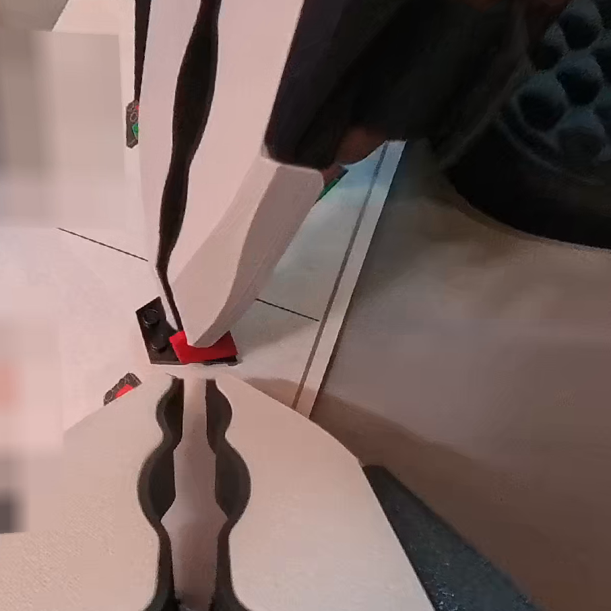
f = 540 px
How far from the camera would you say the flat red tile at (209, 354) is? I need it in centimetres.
~15.4 cm
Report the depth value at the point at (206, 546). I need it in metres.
~0.136 m
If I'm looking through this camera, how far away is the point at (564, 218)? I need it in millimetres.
~198 mm
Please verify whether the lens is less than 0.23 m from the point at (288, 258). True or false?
True
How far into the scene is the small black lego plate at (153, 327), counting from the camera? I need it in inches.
~6.2 in
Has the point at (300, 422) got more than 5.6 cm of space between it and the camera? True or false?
True
